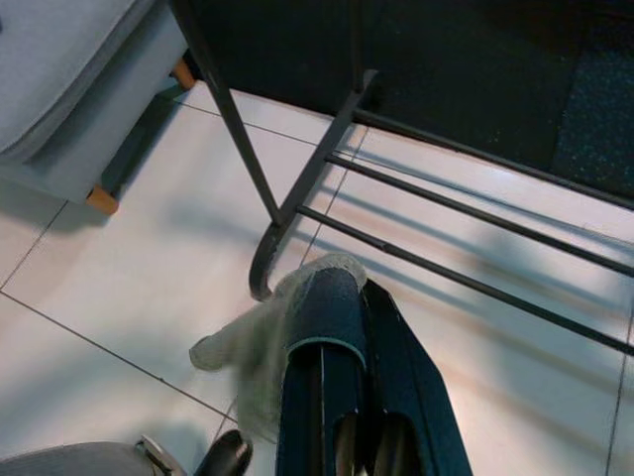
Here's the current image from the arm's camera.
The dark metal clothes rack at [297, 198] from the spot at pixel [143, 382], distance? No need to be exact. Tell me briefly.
My estimate is 42 cm.

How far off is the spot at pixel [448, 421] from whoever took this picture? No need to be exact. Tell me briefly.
7 cm, roughly.

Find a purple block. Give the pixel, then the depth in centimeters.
I can't spot any purple block.

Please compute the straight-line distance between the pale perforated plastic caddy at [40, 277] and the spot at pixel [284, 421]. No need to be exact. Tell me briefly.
I don't see any pale perforated plastic caddy in this image.

